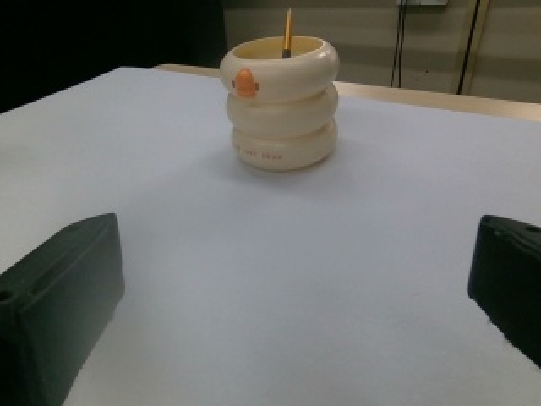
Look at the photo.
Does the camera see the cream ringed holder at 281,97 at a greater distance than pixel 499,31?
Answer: Nope
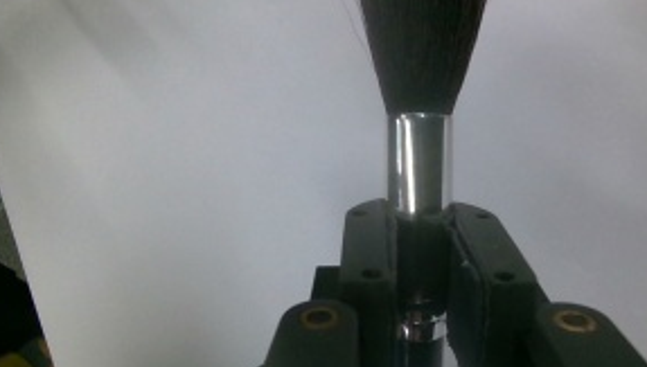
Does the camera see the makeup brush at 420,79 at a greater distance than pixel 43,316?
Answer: Nope
